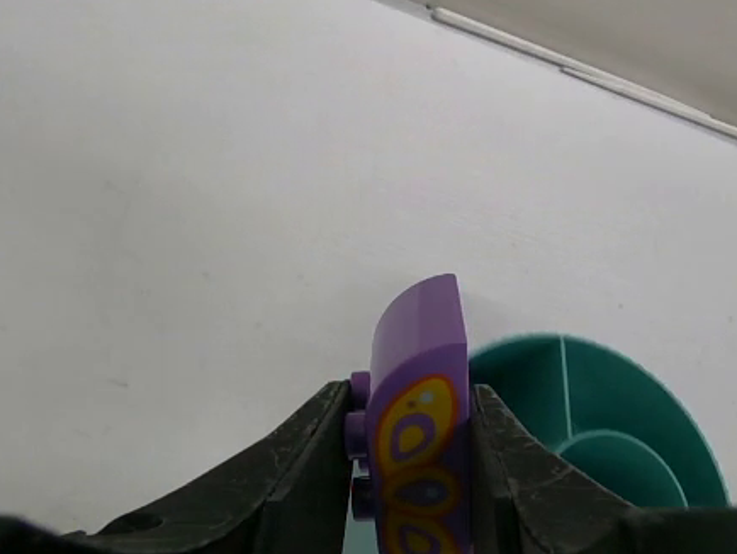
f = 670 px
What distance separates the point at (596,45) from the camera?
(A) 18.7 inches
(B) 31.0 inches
A
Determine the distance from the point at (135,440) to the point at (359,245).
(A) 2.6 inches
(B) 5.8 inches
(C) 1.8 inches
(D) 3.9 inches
B
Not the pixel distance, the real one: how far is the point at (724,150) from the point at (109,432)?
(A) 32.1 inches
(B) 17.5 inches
B
